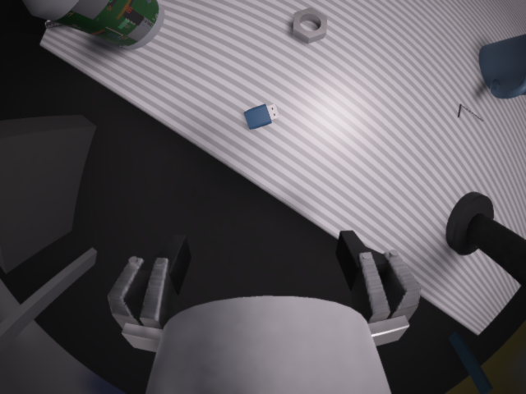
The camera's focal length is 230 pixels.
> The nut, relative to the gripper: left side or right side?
Right
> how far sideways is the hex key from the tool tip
Right: 10.1 inches
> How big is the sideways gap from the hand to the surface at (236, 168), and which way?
Left: 1.0 inches
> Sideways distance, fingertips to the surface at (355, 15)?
Right: 4.0 inches
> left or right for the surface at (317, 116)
Right
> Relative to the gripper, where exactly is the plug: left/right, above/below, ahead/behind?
Left: 0.0 inches, then up: 2.1 inches, then forward: 4.8 inches
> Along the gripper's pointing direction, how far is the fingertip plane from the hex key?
4.4 inches
